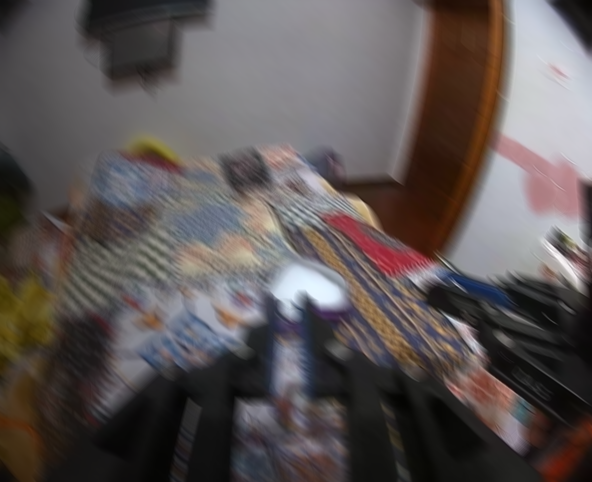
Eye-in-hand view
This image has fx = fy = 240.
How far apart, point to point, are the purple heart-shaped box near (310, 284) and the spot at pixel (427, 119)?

2043 millimetres.

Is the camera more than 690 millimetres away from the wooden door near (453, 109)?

Yes.

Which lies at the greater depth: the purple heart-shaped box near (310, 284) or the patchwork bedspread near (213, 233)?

The patchwork bedspread.

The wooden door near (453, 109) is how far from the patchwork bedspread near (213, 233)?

1964 millimetres.

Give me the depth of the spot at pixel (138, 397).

48 millimetres.

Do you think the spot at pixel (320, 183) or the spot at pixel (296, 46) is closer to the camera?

The spot at pixel (320, 183).

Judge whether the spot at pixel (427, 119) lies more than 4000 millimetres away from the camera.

No.

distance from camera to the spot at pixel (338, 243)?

372 millimetres.

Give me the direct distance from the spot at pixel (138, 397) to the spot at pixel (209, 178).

746 millimetres.

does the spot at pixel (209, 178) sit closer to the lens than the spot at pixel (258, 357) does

No.

